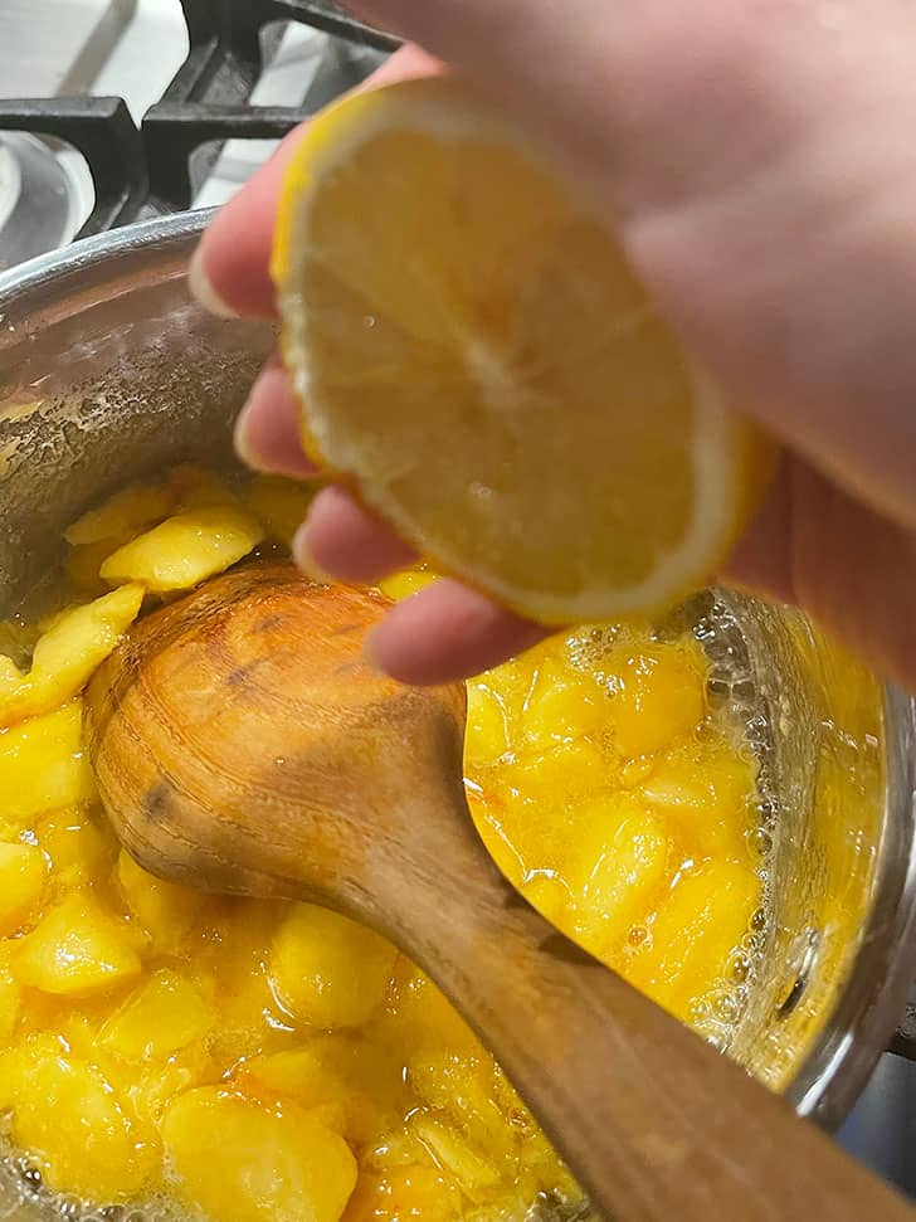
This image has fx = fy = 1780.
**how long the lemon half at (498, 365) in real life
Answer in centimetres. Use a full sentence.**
The longest measurement of the lemon half at (498, 365) is around 6.8cm.

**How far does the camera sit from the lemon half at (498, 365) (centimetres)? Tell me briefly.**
The scene depth at the lemon half at (498, 365) is 20.3cm.

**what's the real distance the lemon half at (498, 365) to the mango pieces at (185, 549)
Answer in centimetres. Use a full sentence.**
The 3D distance between the lemon half at (498, 365) and the mango pieces at (185, 549) comes to 11.5cm.

